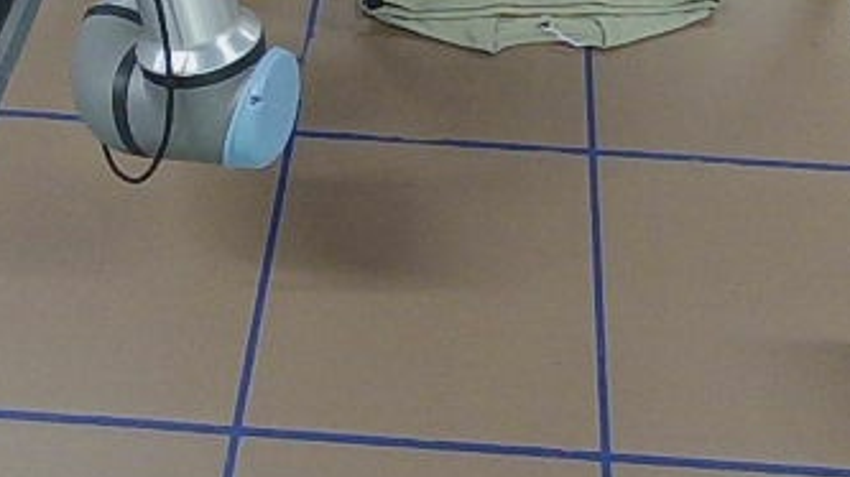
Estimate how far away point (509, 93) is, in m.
1.29
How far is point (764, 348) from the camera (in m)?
1.08
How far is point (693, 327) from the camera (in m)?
1.09
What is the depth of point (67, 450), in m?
1.01
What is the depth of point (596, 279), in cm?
113.1
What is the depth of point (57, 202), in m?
1.19
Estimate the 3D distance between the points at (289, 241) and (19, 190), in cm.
35.7
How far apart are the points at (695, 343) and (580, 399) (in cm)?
15.5
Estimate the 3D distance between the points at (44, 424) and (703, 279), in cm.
76.8
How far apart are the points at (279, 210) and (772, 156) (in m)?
0.64
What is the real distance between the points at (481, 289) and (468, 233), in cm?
8.0
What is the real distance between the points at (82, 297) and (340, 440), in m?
0.36
